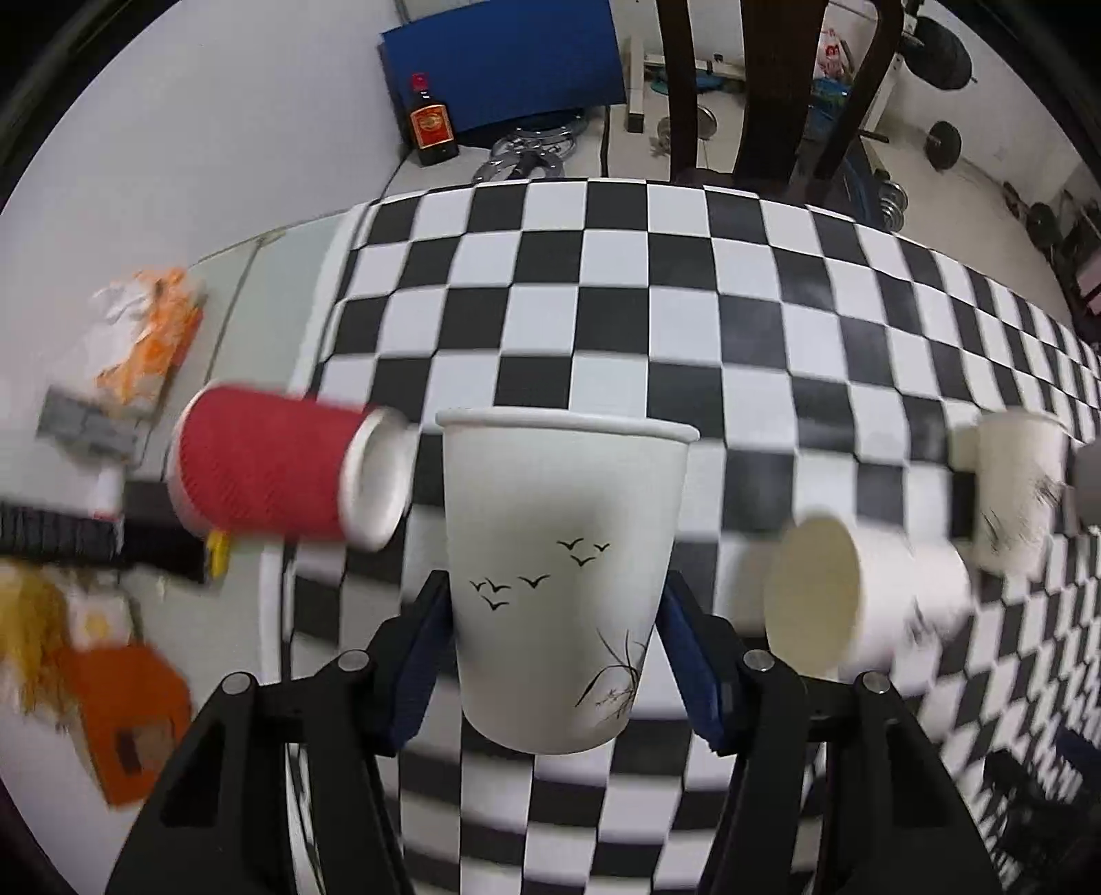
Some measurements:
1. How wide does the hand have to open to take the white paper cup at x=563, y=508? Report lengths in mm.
Approximately 51 millimeters
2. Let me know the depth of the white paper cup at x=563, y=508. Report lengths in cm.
Approximately 8.3 centimeters
